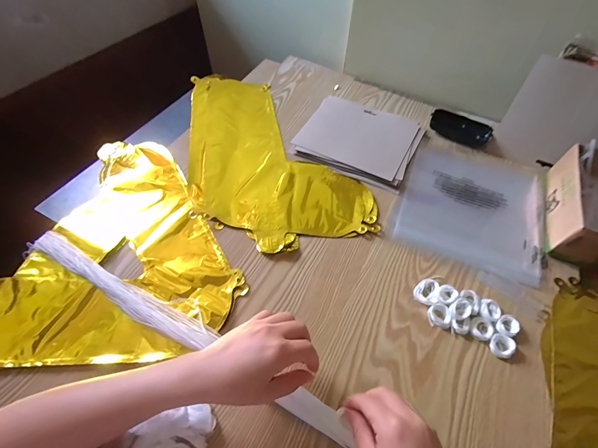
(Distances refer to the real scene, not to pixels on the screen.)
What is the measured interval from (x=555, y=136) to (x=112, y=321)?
2.459 feet

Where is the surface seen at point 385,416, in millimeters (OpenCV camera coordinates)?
(74, 166, 266)

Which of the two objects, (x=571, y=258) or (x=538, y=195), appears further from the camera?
(x=538, y=195)

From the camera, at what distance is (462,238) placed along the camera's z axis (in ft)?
1.540

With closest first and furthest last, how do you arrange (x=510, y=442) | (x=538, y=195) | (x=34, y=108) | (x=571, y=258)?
(x=510, y=442) → (x=571, y=258) → (x=538, y=195) → (x=34, y=108)

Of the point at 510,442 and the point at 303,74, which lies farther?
the point at 303,74

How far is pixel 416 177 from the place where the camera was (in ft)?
1.742

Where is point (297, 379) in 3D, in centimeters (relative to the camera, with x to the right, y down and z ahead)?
(-0.1, 15.0, 29.7)

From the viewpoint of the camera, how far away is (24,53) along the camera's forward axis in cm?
81.5

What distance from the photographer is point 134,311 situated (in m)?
0.375

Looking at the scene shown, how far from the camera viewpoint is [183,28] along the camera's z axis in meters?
1.019

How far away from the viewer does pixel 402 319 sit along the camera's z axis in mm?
393

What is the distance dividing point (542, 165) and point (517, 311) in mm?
307

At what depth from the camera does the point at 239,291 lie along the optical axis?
0.405m

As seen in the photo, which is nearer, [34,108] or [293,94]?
[293,94]

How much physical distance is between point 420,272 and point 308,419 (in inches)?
9.36

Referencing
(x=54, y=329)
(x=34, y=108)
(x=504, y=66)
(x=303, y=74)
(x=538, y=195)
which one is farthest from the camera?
(x=34, y=108)

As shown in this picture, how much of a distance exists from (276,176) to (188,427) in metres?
0.370

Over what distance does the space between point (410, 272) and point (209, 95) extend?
1.703 feet

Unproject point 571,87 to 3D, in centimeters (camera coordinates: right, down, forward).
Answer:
(44.7, -22.4, 50.5)

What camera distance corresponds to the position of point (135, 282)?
406mm

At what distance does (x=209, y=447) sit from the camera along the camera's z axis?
311mm

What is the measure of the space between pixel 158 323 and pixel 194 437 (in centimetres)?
12.9
